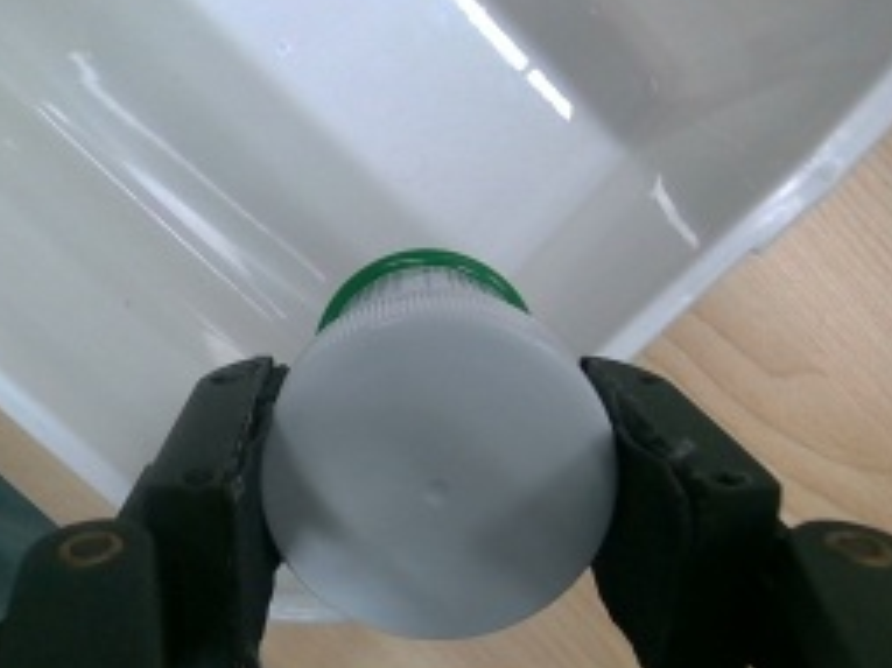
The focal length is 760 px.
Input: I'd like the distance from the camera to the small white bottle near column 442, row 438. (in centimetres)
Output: 8.3 cm
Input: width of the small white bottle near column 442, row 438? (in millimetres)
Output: 40 mm
